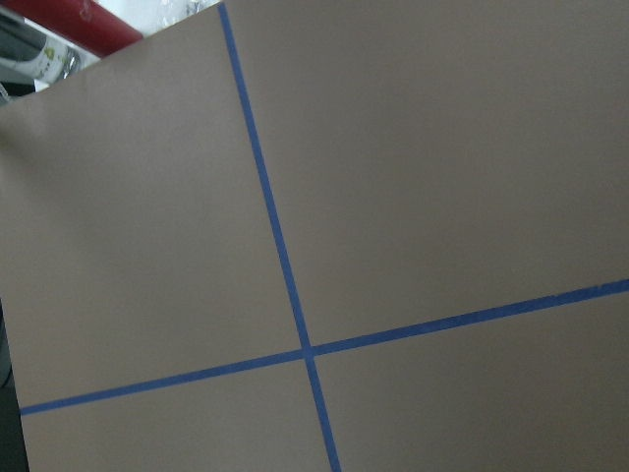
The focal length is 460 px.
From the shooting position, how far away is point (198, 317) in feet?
1.642

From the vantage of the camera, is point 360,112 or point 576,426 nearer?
point 576,426

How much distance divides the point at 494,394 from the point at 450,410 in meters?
0.042

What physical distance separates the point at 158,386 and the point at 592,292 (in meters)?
0.445

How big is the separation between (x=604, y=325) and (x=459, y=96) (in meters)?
0.235

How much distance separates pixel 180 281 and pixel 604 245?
0.415 m

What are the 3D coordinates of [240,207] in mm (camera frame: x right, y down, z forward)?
(-80, -33, 489)

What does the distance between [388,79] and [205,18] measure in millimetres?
226

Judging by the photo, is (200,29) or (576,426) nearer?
(576,426)

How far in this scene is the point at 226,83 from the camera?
0.501m

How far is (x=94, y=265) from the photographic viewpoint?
547 mm

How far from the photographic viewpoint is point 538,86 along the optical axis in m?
0.402

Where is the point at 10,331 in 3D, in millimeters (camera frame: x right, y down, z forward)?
(-393, 120, 587)

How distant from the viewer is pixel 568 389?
1.266ft

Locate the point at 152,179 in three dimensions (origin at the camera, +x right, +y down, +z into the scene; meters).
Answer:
(-0.186, -0.068, 0.526)

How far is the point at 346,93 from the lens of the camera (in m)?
0.458

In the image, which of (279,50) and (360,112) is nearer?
(360,112)

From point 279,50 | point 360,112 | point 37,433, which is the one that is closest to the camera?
point 360,112

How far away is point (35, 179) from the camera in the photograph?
1.910 ft

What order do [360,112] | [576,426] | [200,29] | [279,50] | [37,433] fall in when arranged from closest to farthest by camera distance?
[576,426] < [360,112] < [279,50] < [200,29] < [37,433]

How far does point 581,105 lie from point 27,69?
0.694 metres

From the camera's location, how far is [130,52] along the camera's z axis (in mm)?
545

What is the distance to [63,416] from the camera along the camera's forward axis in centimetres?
55.5
